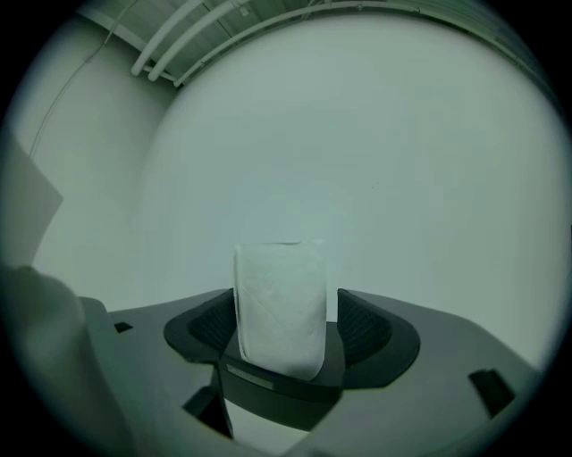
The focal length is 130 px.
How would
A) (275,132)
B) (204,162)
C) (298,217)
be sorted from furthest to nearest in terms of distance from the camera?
(204,162), (275,132), (298,217)

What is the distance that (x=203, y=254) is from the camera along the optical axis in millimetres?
263

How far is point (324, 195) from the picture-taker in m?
0.186

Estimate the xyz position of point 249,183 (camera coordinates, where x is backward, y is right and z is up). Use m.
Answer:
(-0.237, -0.069, 0.079)

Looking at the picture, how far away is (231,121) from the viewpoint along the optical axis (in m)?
0.289

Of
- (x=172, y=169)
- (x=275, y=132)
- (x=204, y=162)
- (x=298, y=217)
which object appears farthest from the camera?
(x=172, y=169)

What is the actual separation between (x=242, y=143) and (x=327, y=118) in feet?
0.589

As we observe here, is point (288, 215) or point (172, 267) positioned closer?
point (288, 215)

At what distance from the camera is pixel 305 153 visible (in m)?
0.204

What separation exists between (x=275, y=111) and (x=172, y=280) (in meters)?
0.502

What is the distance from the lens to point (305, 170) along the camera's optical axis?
201 mm

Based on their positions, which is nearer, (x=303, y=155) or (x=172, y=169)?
(x=303, y=155)

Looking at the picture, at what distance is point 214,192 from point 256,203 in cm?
12.0

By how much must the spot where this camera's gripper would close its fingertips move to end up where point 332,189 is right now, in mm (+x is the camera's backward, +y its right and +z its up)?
(-77, 70, 105)

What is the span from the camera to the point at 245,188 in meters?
0.239

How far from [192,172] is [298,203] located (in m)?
0.326

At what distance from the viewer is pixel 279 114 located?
0.235 meters

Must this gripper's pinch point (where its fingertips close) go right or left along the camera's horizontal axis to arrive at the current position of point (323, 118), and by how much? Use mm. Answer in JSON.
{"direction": "right", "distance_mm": 70}

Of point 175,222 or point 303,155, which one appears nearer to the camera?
point 303,155

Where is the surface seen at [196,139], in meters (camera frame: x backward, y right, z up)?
(-0.344, -0.295, 0.280)

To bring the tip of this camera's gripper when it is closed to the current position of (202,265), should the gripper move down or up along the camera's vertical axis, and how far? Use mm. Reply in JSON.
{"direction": "down", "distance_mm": 33}

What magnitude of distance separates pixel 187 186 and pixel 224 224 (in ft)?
0.667

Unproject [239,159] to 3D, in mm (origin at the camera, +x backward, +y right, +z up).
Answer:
(-256, -101, 139)

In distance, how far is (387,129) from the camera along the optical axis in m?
0.165

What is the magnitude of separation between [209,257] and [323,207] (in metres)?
0.241

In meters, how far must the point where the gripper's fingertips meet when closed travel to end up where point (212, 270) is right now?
0.207

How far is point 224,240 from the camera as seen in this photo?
9.61 inches
